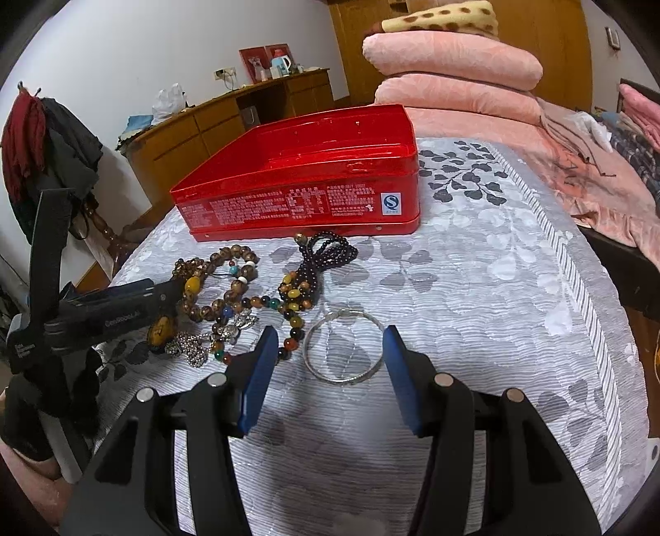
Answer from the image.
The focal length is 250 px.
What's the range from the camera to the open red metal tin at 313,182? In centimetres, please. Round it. ~18 centimetres.
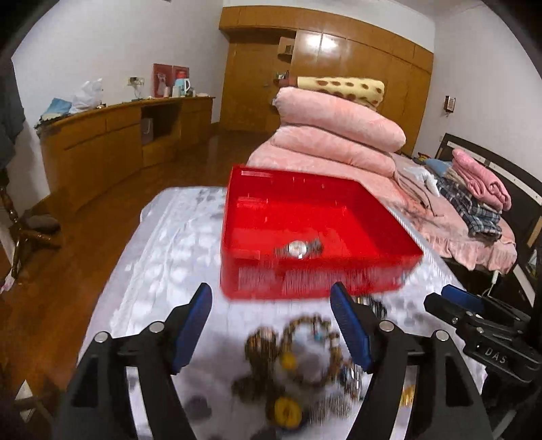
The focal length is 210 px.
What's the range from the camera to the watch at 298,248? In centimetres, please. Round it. ~27 centimetres.
